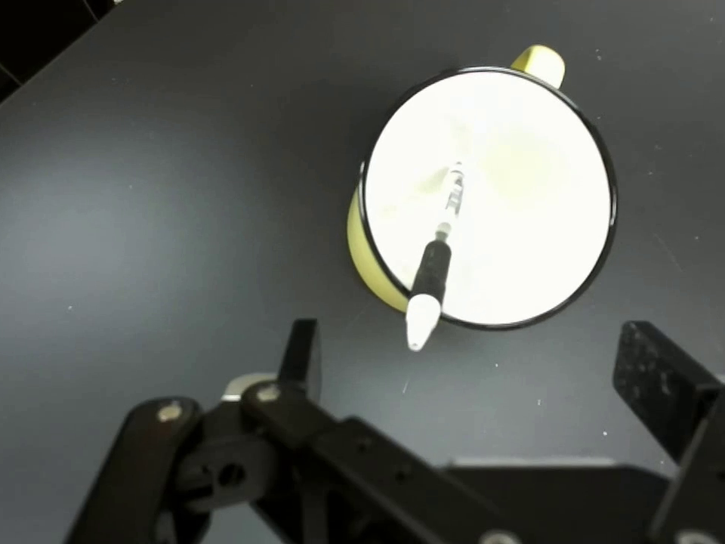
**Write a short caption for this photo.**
Pen resting in a yellow mug

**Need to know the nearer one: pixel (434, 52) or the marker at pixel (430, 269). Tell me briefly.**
Looks like the marker at pixel (430, 269).

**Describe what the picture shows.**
A black gripper is positioned over a dark surface where a yellow enamel-style mug with a black rim and white interior holds a pen with a black grip and white tip.

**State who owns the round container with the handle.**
Can't tell from the photo.

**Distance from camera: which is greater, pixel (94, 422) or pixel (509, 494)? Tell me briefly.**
Pixel (94, 422) is more distant.

